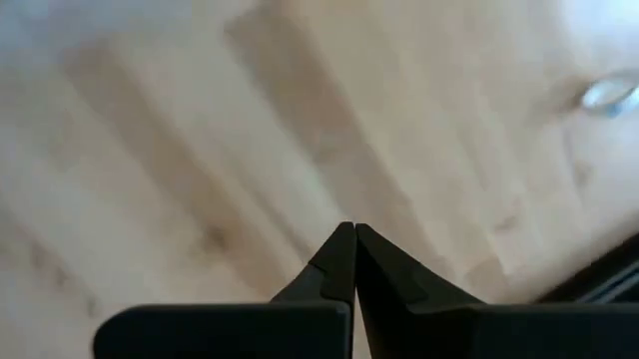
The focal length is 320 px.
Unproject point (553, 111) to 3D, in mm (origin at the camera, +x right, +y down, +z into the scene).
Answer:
(172, -53, 241)

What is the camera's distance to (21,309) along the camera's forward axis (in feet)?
0.687

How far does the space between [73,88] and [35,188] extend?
66 mm

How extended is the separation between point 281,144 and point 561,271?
0.901 ft

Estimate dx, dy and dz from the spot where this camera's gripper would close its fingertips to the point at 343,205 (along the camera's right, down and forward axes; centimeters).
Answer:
(0.3, -0.1, 12.1)

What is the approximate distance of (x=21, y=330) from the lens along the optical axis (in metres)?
0.213

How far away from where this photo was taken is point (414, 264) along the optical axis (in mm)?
75

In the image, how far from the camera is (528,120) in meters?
0.240

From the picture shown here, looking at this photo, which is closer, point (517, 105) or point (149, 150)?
point (149, 150)

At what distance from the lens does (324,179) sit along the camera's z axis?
0.223 meters

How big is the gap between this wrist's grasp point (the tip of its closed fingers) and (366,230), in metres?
0.011

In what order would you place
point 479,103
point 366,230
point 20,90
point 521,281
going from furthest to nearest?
1. point 521,281
2. point 479,103
3. point 20,90
4. point 366,230

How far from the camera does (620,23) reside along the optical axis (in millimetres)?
232

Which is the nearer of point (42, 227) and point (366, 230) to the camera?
point (366, 230)

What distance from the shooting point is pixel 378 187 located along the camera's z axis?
23.2 cm

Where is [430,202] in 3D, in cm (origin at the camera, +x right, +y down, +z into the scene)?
(8.0, 1.6, 24.3)

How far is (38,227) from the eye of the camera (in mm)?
197

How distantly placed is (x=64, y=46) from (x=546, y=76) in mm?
308

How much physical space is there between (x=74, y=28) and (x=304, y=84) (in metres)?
0.128

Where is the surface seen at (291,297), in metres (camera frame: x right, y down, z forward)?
(-0.006, 0.022, 0.060)

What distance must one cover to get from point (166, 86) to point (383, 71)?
134 mm

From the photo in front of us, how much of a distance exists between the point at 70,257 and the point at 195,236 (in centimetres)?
7.8

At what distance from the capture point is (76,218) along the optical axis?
20.0 centimetres

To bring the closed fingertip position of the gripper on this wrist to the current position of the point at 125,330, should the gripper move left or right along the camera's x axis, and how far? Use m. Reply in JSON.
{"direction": "left", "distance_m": 0.033}

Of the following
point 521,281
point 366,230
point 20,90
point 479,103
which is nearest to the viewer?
point 366,230

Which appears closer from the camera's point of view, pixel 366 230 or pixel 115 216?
pixel 366 230

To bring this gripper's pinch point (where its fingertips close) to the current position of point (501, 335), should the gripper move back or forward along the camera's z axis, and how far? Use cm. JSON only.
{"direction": "back", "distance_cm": 7.3}
